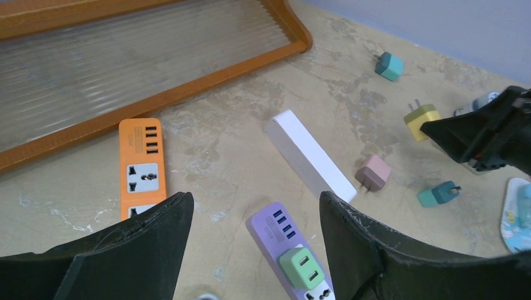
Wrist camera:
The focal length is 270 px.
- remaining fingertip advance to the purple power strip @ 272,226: 3.0 inches
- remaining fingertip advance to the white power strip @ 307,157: 6.3 inches
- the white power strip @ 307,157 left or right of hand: Right
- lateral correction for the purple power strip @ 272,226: 0.4 inches to the right
